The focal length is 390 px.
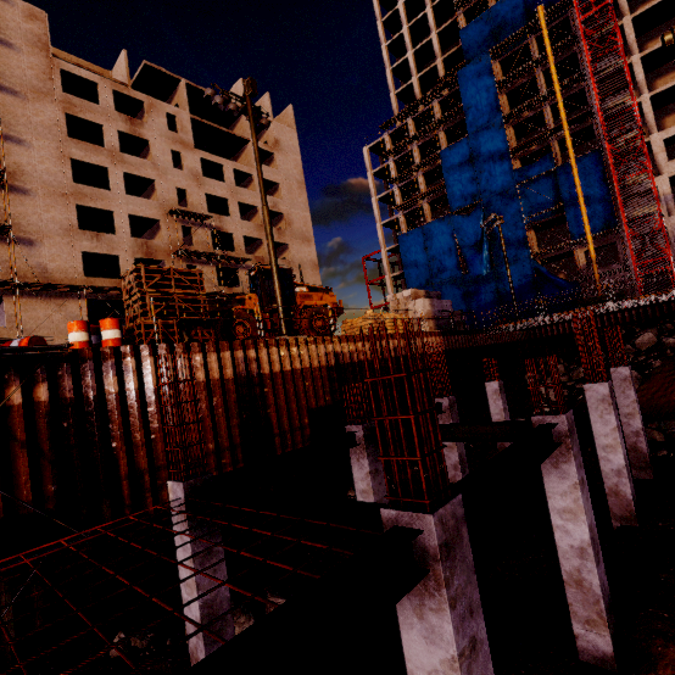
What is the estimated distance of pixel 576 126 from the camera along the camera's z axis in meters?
44.3

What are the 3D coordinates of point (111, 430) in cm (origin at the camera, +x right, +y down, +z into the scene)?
(-591, 247, 1028)

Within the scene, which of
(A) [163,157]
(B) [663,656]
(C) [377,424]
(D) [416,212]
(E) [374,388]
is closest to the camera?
(C) [377,424]

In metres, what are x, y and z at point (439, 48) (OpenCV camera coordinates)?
(14.37, -40.47, 55.57)

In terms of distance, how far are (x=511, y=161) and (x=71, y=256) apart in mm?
44303

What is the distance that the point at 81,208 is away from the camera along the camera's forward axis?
114 ft

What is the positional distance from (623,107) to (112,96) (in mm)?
46837

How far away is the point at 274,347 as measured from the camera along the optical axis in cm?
1453

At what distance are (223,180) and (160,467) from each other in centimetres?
4507

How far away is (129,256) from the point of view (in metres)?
35.1

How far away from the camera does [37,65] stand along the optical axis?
3282cm

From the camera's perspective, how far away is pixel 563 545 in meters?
7.24

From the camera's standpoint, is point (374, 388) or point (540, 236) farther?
point (540, 236)

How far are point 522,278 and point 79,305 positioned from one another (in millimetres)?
42758

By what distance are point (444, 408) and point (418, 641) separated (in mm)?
11129

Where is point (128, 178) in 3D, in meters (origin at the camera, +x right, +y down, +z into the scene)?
(-19.97, -15.14, 38.22)

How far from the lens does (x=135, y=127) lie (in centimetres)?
3789

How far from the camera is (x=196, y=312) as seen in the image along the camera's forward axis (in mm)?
13526

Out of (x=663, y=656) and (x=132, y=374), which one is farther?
(x=132, y=374)

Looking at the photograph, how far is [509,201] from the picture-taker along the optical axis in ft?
144

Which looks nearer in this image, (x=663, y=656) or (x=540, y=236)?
(x=663, y=656)

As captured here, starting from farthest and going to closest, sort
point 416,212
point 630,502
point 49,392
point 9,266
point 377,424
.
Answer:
point 416,212
point 9,266
point 630,502
point 49,392
point 377,424

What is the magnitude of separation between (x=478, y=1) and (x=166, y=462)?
6677 cm
